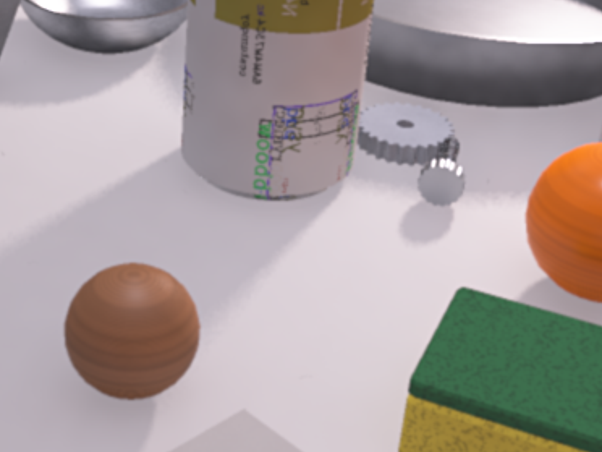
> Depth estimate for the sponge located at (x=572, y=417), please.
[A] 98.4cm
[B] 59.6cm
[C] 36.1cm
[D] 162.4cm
[C] 36.1cm
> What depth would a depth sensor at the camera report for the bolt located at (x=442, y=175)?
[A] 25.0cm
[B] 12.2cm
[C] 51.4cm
[C] 51.4cm
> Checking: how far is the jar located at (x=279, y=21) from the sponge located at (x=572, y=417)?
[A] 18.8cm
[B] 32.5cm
[A] 18.8cm
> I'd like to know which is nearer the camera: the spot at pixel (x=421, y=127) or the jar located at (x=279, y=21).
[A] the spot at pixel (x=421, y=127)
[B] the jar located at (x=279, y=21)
[B] the jar located at (x=279, y=21)
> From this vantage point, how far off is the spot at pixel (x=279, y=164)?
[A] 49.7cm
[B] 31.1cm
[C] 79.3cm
[A] 49.7cm
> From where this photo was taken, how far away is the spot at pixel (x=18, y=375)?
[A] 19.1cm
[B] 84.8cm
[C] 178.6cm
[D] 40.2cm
[D] 40.2cm
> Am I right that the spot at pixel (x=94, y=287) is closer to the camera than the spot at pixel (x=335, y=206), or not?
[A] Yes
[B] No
[A] Yes
